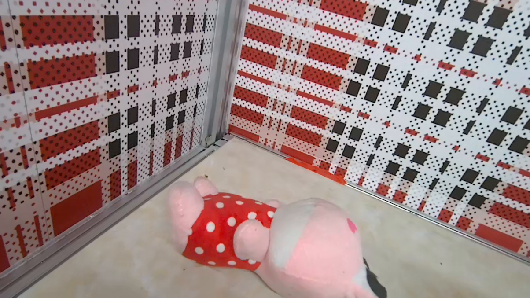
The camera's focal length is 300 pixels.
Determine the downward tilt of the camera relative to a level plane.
roughly 26°
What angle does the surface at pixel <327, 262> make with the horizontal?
roughly 49°
